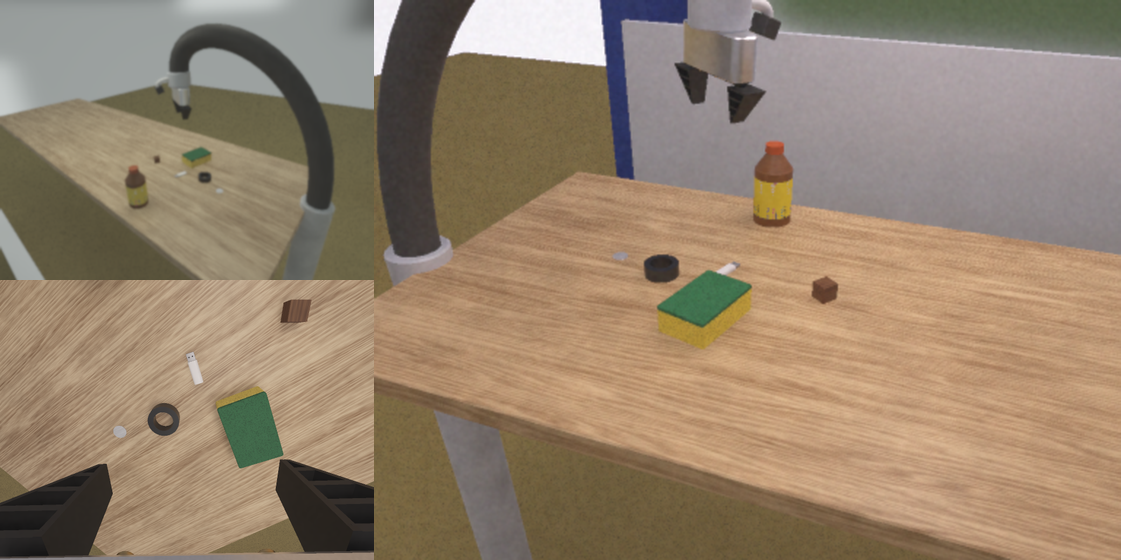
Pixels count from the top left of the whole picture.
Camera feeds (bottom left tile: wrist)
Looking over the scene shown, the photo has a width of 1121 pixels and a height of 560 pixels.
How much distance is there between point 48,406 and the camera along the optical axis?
351mm

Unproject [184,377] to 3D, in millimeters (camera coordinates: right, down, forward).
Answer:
(-4, -66, 321)

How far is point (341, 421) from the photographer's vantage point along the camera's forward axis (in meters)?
0.335

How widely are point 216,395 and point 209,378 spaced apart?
0.029 metres

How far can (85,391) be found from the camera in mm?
337

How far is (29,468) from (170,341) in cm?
36.3

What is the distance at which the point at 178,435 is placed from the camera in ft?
1.177

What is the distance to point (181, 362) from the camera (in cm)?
31.2

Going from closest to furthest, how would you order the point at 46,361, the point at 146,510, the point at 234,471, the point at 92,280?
the point at 92,280, the point at 46,361, the point at 234,471, the point at 146,510

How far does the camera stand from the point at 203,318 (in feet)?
0.946

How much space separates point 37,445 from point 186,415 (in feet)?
0.926

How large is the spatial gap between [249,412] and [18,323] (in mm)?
361

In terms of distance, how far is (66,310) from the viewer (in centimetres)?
29.3

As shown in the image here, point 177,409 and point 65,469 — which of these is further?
point 65,469

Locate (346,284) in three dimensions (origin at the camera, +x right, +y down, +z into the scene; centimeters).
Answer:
(20.5, -17.4, 26.5)

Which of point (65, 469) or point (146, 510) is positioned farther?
point (146, 510)

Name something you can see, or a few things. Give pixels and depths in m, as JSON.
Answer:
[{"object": "plug", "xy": [194, 368], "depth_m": 0.305}, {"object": "sponge", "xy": [250, 427], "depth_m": 0.304}, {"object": "coin", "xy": [120, 432], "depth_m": 0.360}, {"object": "cube", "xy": [295, 311], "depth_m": 0.258}]

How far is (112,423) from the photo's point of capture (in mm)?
356
